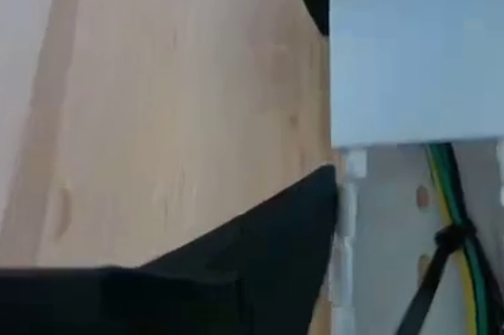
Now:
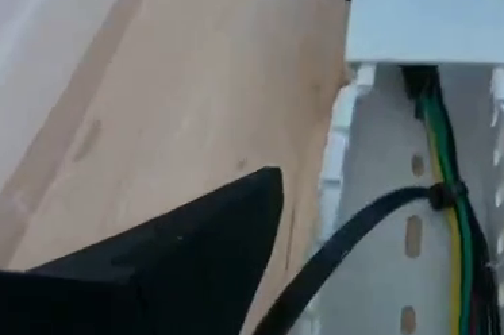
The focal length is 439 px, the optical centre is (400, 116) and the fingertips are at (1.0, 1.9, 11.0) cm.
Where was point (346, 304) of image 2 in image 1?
out of view
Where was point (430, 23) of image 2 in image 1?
[420, 87]
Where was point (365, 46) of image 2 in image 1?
[353, 132]
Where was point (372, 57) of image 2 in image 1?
[362, 141]
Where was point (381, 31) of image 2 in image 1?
[369, 107]
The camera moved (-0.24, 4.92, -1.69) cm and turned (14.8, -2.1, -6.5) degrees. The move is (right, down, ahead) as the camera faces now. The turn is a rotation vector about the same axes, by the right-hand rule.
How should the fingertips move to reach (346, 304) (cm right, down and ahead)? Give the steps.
Match in image 1: out of view, so can't triangulate
Depth ≈ 12.8 cm
Right of the camera = (x − centre x) × depth / focal length = (346 − 400) × 12.8 / 439 = -1.6 cm
Down from the camera = (y − centre y) × depth / focal length = (304 − 116) × 12.8 / 439 = 5.5 cm
From the fingertips = (right, down, depth) − fingertips = (-1.6, 5.5, 12.8) − (1.0, 1.9, 11.0) = (-2.6, 3.6, 1.8) cm
Is that point where the fingertips would close? no
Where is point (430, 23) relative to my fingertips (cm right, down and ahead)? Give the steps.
Match in image 1: (420, 87)
Lens distortion: small
Without the rotation = (420, 87) rotated by (-14.8, 2.1, 6.5) degrees = (433, 205)
Shift in y = 205 − 23 = 182 px
Pixels from centre = 205 − 116 = 89 px
Depth = (focal length × move down − pixels from centre × move ahead) / shift = (439 × 4.92 − 89 × (-1.69)) / 182 = (2159.88 − (-150.41)) / 182 = 2310.29 / 182 = 12.7 cm
Right of the camera = (x − centre x) × depth / focal length = (430 − 400) × 12.7 / 439 = 0.9 cm
Down from the camera = (y − centre y) × depth / focal length = (23 − 116) × 12.7 / 439 = -2.7 cm
From the fingertips = (right, down, depth) − fingertips = (0.9, -2.7, 12.7) − (1.0, 1.9, 11.0) = (-0.1, -4.6, 1.7) cm
Is that point where the fingertips would close? no
